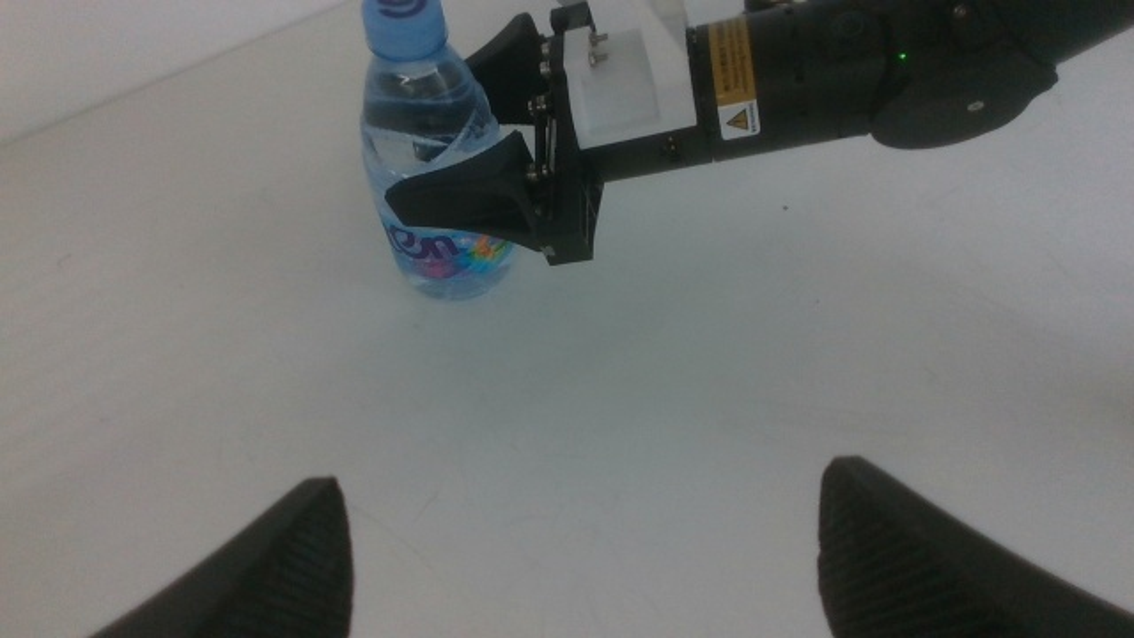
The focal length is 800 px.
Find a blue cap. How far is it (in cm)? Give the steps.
Location: (408, 34)
Edges: (365, 31), (445, 31)
Size in the image = 445 - 365 = 80 px
True size: about 3.0 cm
Depth = focal length * true size / size in the image = 800 * 3.0 / 80 = 30.0 cm
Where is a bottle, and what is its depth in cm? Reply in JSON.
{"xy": [431, 124], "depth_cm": 32.5}
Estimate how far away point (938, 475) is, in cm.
36.8
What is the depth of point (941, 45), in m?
0.278
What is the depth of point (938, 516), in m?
0.097
